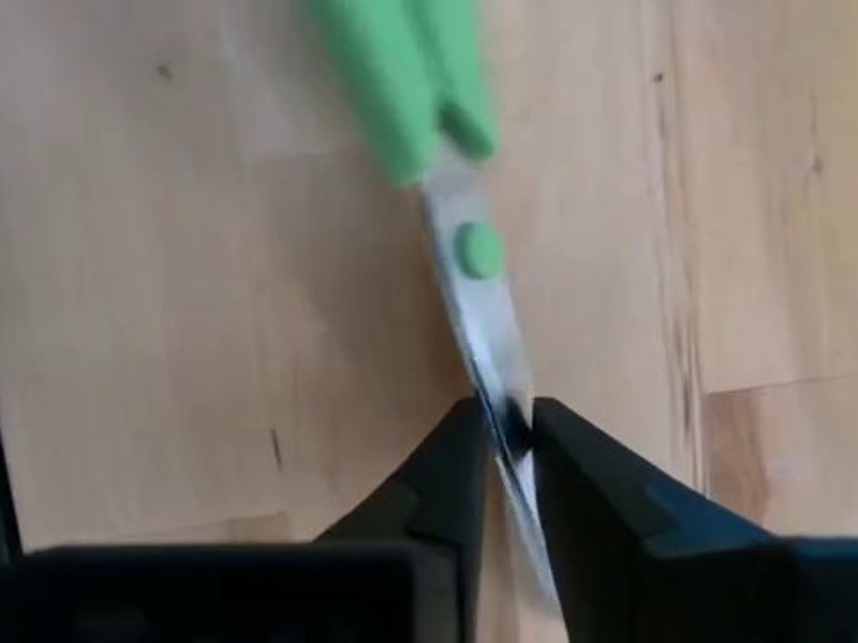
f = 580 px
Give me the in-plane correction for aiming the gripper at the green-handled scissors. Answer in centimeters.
2 cm left, 7 cm up
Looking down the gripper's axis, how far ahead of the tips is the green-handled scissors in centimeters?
2 cm
